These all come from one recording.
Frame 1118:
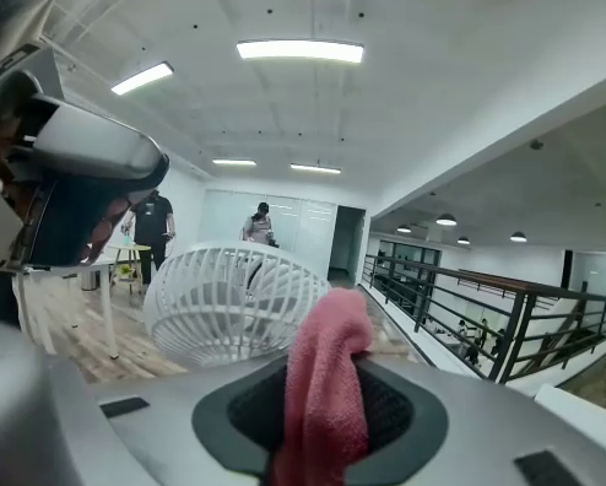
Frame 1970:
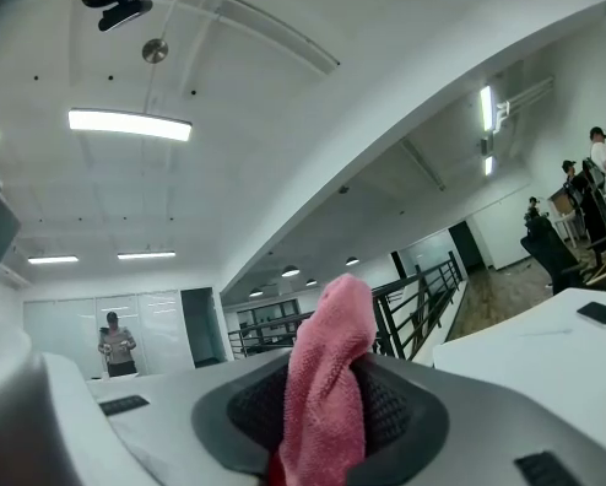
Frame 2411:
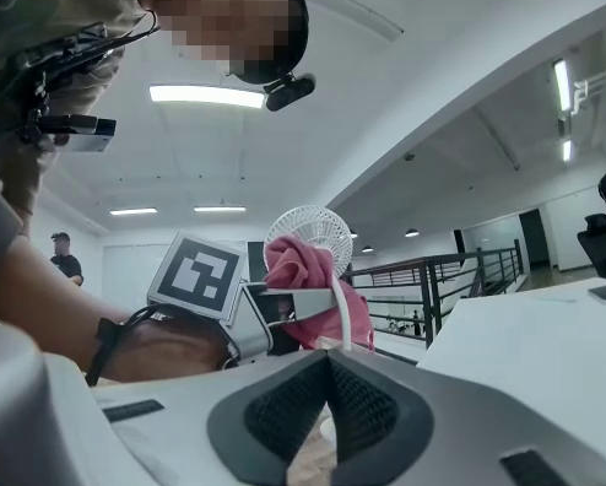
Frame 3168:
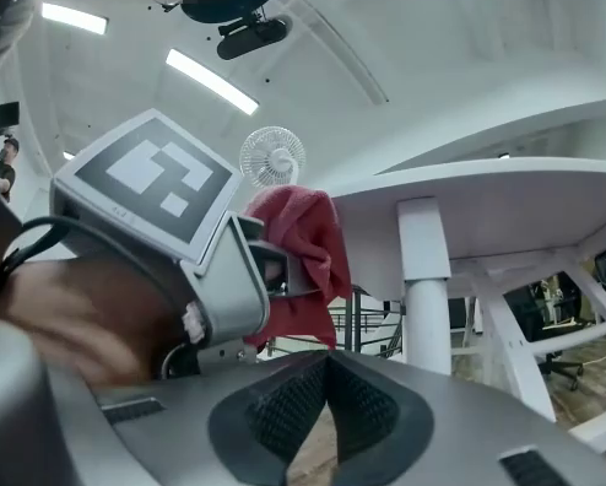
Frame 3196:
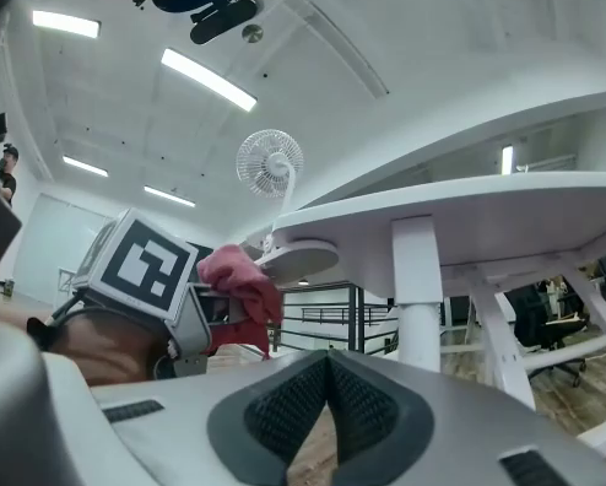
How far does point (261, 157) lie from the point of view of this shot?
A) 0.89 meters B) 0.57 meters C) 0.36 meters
C
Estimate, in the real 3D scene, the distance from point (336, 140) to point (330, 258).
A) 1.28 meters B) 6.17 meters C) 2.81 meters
C
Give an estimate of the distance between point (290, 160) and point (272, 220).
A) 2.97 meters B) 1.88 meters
A
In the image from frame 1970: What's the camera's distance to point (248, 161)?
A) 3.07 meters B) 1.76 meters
A
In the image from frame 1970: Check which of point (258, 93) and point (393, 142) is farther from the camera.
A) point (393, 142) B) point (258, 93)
B
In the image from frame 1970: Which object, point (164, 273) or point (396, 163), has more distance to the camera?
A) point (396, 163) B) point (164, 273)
B
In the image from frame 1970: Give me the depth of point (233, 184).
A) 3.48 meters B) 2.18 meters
A
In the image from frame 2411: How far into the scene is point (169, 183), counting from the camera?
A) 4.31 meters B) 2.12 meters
A
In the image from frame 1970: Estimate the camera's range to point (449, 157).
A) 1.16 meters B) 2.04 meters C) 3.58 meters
C
